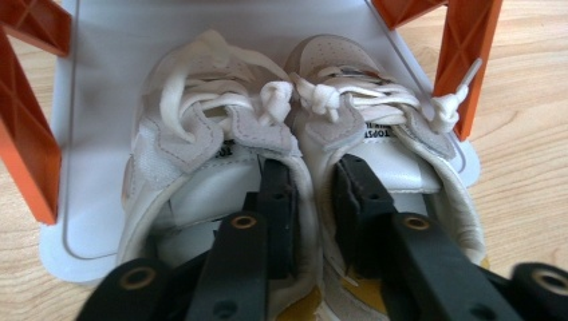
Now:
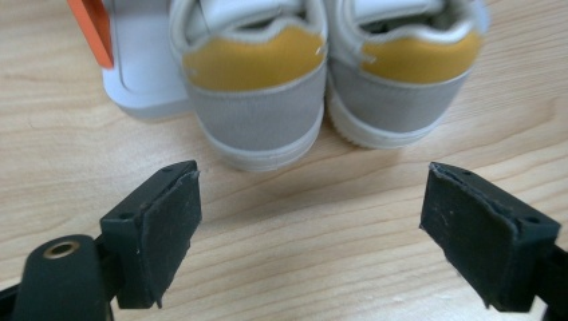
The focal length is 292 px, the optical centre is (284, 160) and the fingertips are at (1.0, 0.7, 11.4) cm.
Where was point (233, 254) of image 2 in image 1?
out of view
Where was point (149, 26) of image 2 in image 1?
[109, 162]
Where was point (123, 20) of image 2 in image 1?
[80, 157]
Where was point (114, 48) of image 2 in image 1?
[61, 195]
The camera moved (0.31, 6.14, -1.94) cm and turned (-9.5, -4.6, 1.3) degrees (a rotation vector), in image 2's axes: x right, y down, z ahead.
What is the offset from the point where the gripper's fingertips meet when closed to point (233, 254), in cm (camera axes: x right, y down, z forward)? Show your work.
In image 1: out of view, so can't triangulate
Depth: about 14.7 cm
Right of the camera = (x - centre x) * depth / focal length = (233 - 284) * 14.7 / 292 = -2.6 cm
Down from the camera = (y - centre y) * depth / focal length = (254 - 160) * 14.7 / 292 = 4.7 cm
From the fingertips = (right, down, depth) - fingertips = (-2.6, 4.7, 14.7) - (1.0, 0.7, 11.4) = (-3.6, 4.0, 3.3) cm
Between the fingers? no
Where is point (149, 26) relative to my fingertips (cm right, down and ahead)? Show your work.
In image 1: (109, 162)
Lens distortion: small
Corrected for the turn = (109, 162) rotated by (9.5, 4.6, -1.3) degrees = (137, 118)
Parallax in y = 118 - 26 = 92 px
Pixels from centre = 118 - 160 = -42 px
Depth = (focal length * move down - pixels from centre * move ahead) / parallax = (292 * 6.14 - (-42) * (-1.94)) / 92 = (1792.88 - 81.48) / 92 = 1711.4 / 92 = 18.6 cm
Right of the camera: about -8.7 cm
Down from the camera: about -8.7 cm
From the fingertips = (right, down, depth) - fingertips = (-8.7, -8.7, 18.6) - (1.0, 0.7, 11.4) = (-9.7, -9.4, 7.2) cm
Between the fingers? no
